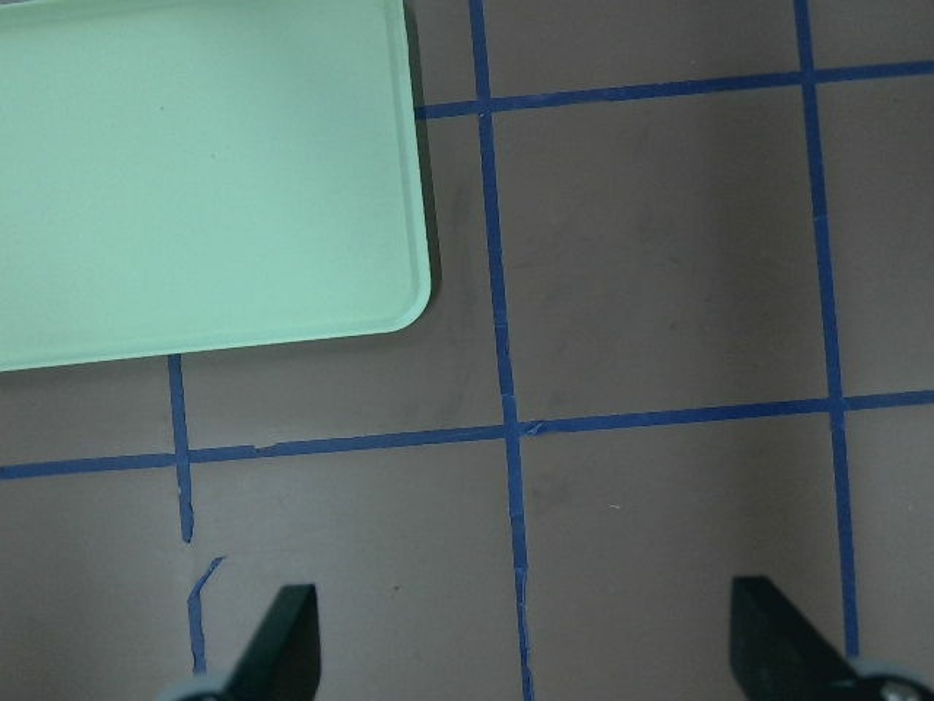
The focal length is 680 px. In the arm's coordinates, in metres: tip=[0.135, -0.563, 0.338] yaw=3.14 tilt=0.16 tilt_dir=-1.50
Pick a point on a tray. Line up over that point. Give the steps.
Tray: pixel (212, 186)
Where the gripper would land: (498, 457)
Offset right in the image ≈ -0.202 m
Offset up in the image ≈ 0.203 m
Image right, in the arm's axes = (cos(yaw), sin(yaw)) = (cos(3.14), sin(3.14)) = (-1.000, 0.002)
Image up, in the arm's axes = (-sin(yaw), cos(yaw)) = (-0.002, -1.000)
Move = offset right × image right + offset up × image up = -0.202 × (-1.000, 0.002) + 0.203 × (-0.002, -1.000) = (0.202, -0.203) m
New position = tip + move = (0.135, -0.563) + (0.202, -0.203) = (0.337, -0.766) m
Distance to move = √(0.202² + (-0.203)²) = 0.286 m
Lined up before moving (within 0.02 m)? 0.286 ≥ 0.02, so no
